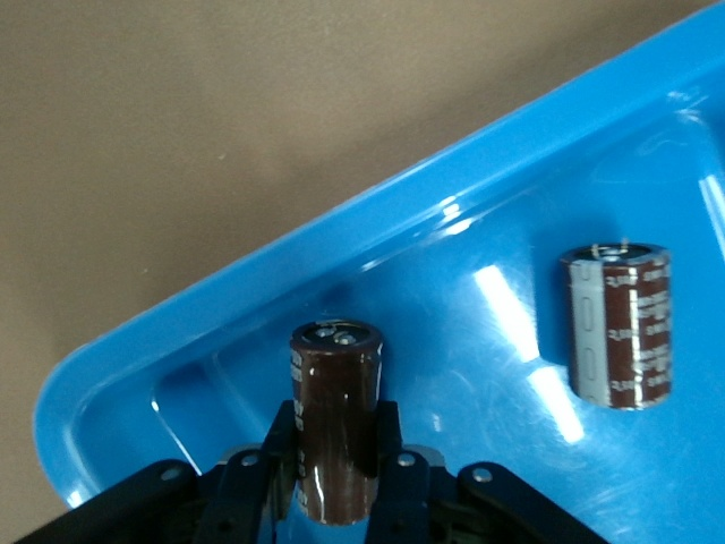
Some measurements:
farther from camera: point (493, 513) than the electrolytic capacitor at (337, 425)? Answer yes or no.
No

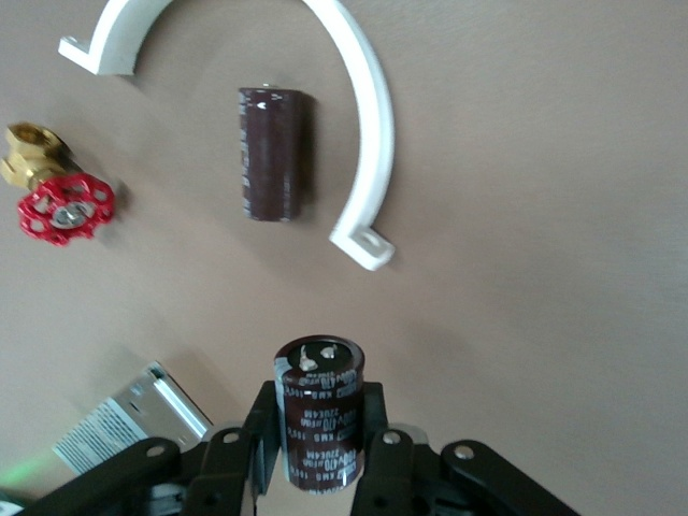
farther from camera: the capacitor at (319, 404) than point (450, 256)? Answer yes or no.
No

